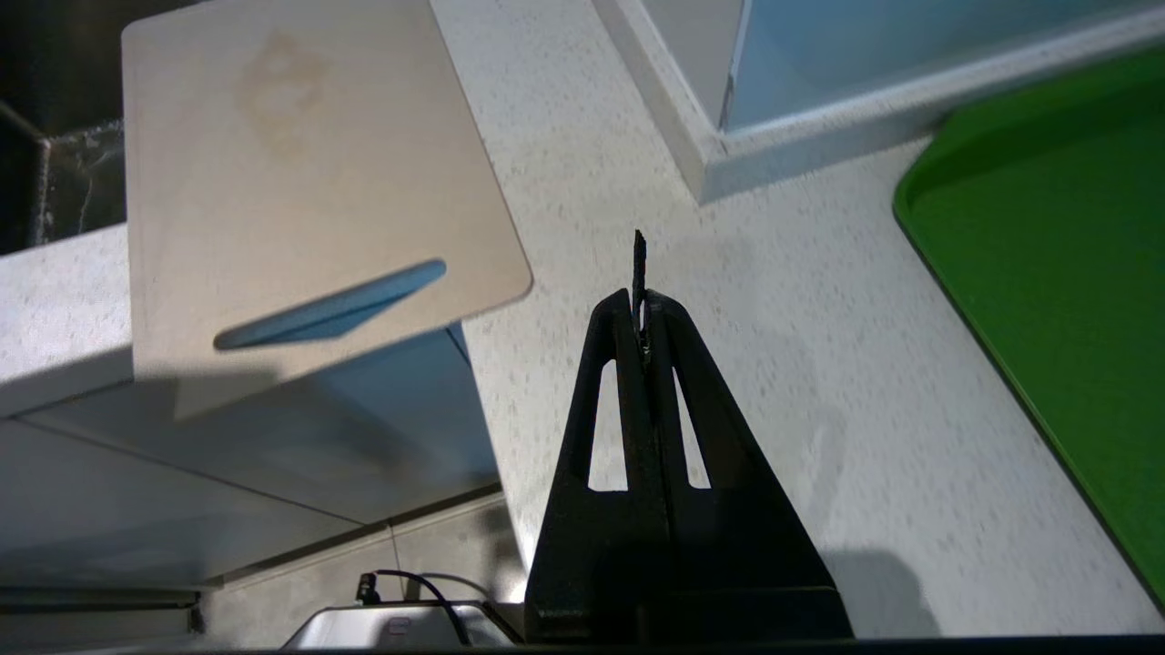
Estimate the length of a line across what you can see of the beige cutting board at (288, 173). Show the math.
True size ~ 25.0 cm
Endpoints: (128, 231), (468, 110)
Size in the image = sqrt((468 - 128)**2 + (231 - 110)**2) = 361 px
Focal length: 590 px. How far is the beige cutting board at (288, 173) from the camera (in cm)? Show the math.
Distance from the camera = focal length * true size / size in the image = 590 * 25.0 / 361 = 40.9 cm
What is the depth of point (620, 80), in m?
0.44
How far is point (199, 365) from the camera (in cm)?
35.5
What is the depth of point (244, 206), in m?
0.40
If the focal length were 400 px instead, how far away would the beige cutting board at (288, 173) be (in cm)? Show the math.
Distance from the camera = focal length * true size / size in the image = 400 * 25.0 / 361 = 27.7 cm
